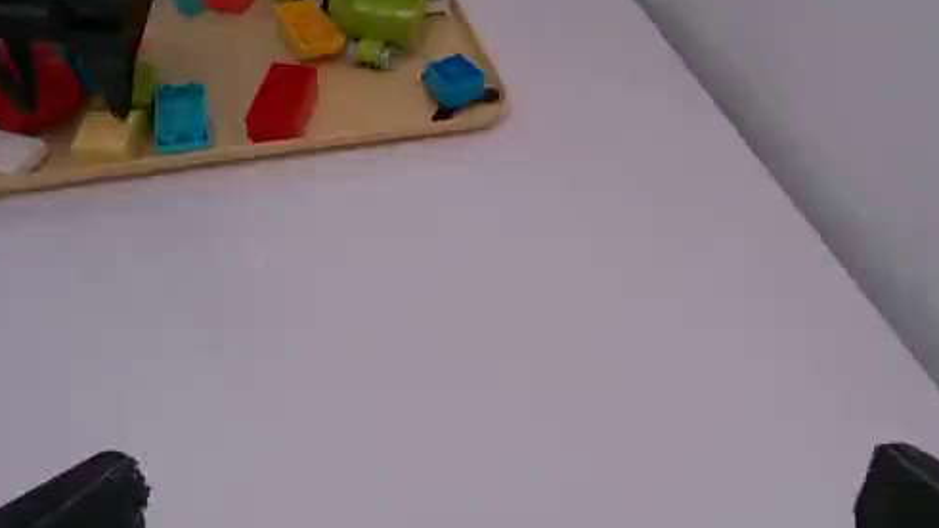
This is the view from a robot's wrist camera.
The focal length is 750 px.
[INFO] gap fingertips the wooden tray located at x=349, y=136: 16.9 in
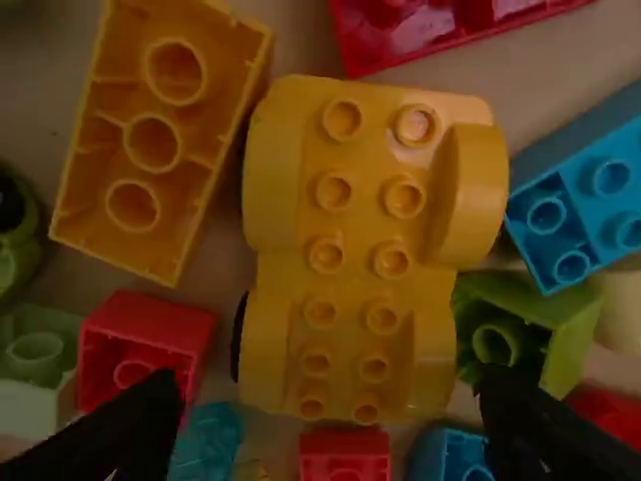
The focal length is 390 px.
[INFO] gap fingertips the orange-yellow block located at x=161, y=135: 2.8 in
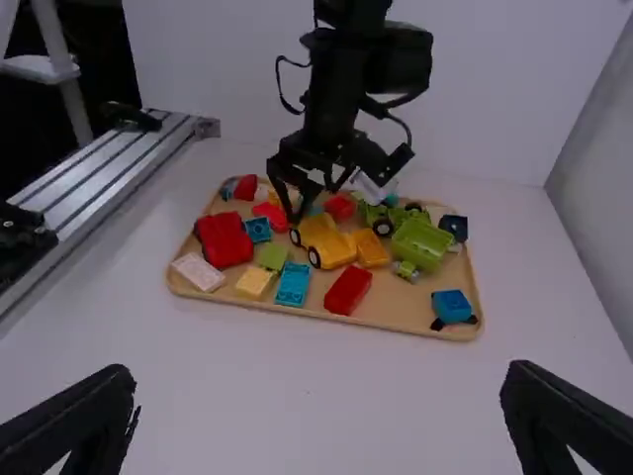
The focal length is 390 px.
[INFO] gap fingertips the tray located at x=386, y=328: 13.9 in
